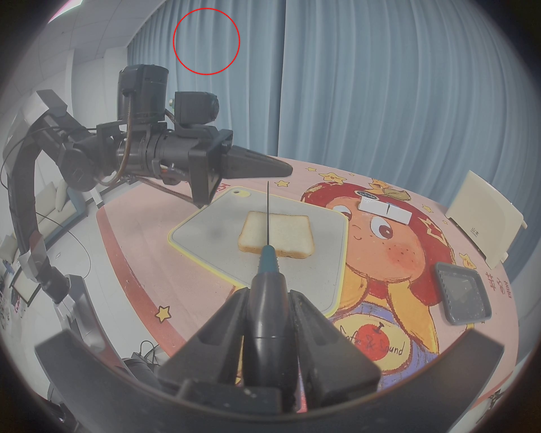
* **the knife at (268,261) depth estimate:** 8.3 cm
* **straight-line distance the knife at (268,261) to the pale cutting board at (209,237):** 14.9 cm
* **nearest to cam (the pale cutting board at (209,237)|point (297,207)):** The pale cutting board at (209,237)
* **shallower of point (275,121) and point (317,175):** Point (317,175)
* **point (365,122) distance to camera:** 66.8 cm
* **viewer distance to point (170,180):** 13.7 cm
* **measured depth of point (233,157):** 13.5 cm
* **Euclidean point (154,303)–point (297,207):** 25.6 cm
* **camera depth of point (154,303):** 12.0 cm
